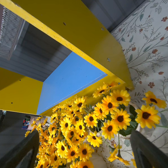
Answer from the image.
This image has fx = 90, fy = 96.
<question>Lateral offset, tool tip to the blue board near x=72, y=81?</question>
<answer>Left by 5.4cm.</answer>
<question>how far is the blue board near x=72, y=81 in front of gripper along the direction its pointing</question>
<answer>Around 24.9cm.</answer>
